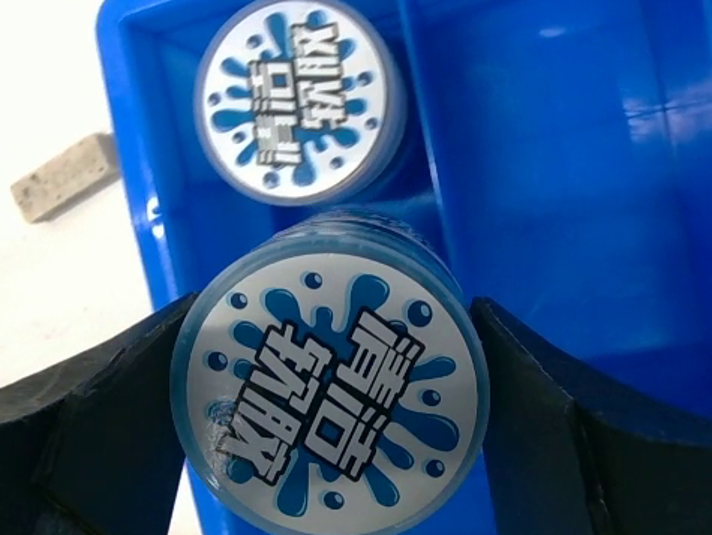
Which is nearer to the camera, would you say: the spot at (588, 261) or the spot at (675, 507)? Tell me briefly.

Pretty sure it's the spot at (675, 507).

What's the camera's distance to the spot at (89, 427) in inches? Tell me briefly.

The spot at (89, 427) sits about 3.4 inches away.

Is distance camera to the spot at (95, 468) smaller than 6.1 inches?

yes

Camera distance of the spot at (556, 358) in inches? Tell me briefly.

4.0 inches from the camera.

Depth reading at the spot at (487, 448) in inches? Tell me briefly.

Around 5.1 inches.

I'd like the distance from the camera to the spot at (221, 188). Use inches. Tell me briefly.

Around 8.0 inches.

How far apart, point to point, are the spot at (221, 188) and the spot at (95, 468) in inches? Tell me briefly.

approx 5.0 inches

What distance separates the spot at (89, 427) from the spot at (588, 261) in inches? Tell me briefly.

Roughly 7.4 inches.

